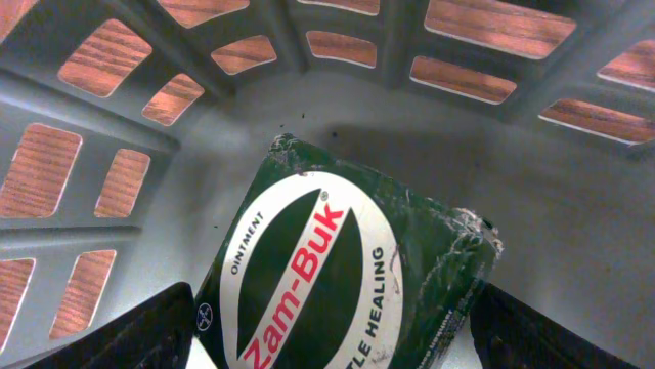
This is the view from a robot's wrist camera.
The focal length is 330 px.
Straight-line distance, pixel <78, 342> to pixel <215, 75>, in cm? A rough figure will do. Don't use digits.
seven centimetres
camera to pixel <149, 40> distance pls
[cm] A rough figure will do. Don't use digits.
eight centimetres
From this vantage point, how far off is pixel <238, 226>, in cm? A rough figure will do. Don't use digits.
nine centimetres
Determine whether pixel <78, 342> is located at a distance greater than 3 centimetres from the camera. True or false?
true
